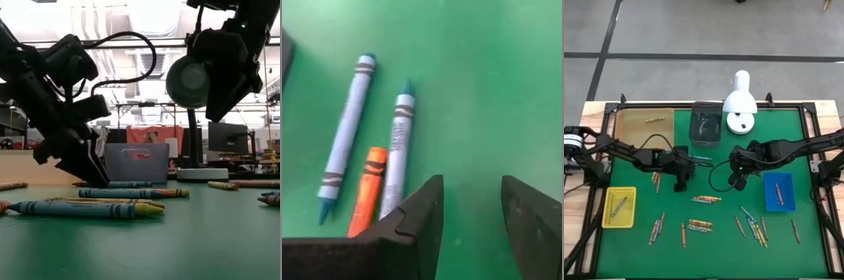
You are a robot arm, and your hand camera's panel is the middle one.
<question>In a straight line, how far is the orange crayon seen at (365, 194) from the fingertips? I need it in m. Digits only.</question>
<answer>0.049</answer>
